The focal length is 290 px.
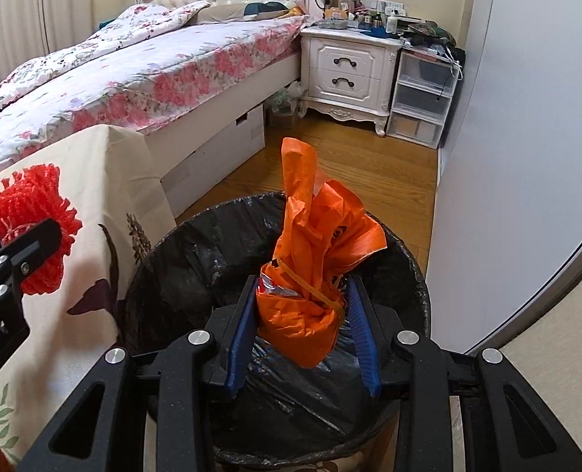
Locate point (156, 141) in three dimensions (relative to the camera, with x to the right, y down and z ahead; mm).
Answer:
(-403, -273, 744)

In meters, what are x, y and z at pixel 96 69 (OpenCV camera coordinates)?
(-0.715, -0.575, 0.715)

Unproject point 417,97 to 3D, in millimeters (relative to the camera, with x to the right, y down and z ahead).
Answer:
(674, -734, 1281)

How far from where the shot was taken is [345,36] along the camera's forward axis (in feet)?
3.75

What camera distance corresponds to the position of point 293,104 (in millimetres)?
1359

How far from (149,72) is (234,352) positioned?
33.37 inches

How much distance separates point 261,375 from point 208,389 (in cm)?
20.0

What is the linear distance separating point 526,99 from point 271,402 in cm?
59.7

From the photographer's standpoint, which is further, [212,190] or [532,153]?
[212,190]

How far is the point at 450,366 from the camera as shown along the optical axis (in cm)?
6.5

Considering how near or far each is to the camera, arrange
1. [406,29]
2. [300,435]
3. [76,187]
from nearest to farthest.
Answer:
[300,435] < [76,187] < [406,29]

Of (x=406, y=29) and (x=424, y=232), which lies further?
(x=406, y=29)

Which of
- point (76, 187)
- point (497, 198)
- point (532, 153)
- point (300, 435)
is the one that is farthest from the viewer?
point (497, 198)

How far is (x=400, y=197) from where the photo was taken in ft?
3.78

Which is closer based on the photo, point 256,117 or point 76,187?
point 76,187

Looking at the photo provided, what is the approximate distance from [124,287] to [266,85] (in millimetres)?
1242

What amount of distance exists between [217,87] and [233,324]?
100.7cm

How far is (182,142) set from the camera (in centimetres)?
86.2

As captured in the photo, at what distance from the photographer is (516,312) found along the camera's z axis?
0.26 meters

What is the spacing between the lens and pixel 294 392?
0.732ft

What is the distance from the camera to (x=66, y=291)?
14.9cm

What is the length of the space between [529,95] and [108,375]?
0.60 m

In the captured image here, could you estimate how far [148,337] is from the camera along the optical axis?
0.23 metres
